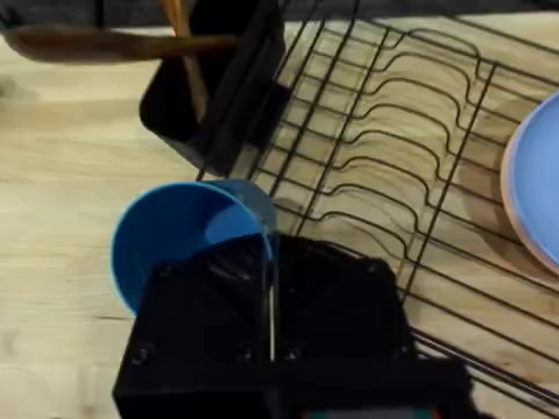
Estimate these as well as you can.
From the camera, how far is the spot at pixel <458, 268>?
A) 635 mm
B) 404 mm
B) 404 mm
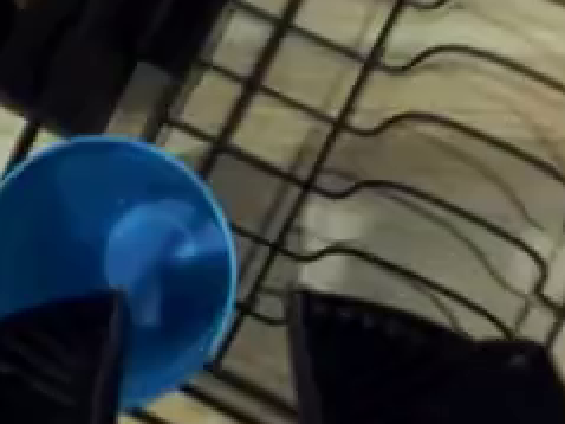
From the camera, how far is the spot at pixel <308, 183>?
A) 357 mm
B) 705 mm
A) 357 mm
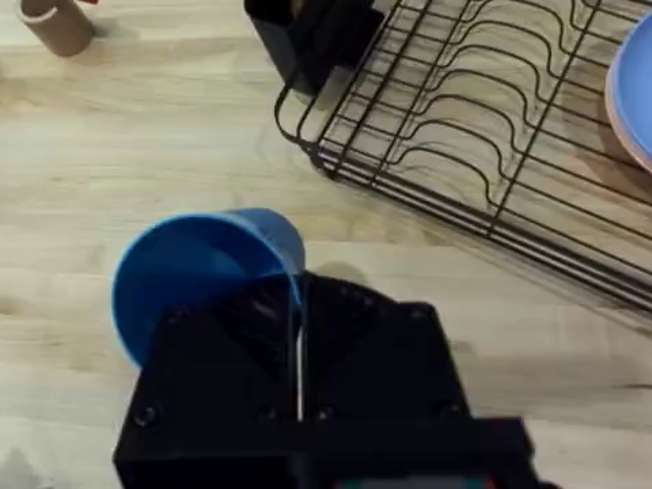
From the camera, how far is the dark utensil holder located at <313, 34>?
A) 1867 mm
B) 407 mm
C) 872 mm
B) 407 mm
